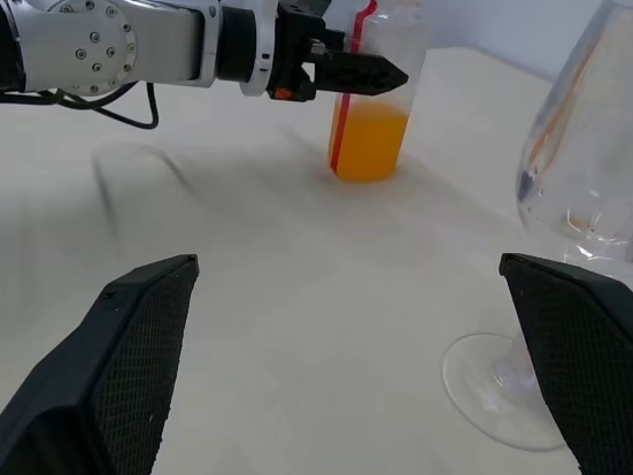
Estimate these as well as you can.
The spot at pixel (387, 145) or the spot at pixel (611, 383): which one is nearer the camera?
=> the spot at pixel (611, 383)
In terms of distance from the camera, does the drink at (369, 145) exceed the spot at pixel (28, 319)? (Y/N)
=> Y
What's the depth of the spot at pixel (607, 255) in this frame (cm)? No need to be exact. Say it as you would aloud.
=> sixteen centimetres
Give the depth of the spot at pixel (623, 472) relative to the camera. (Unit: cm) No need to be exact. Say it as you would aloud.
=> seven centimetres
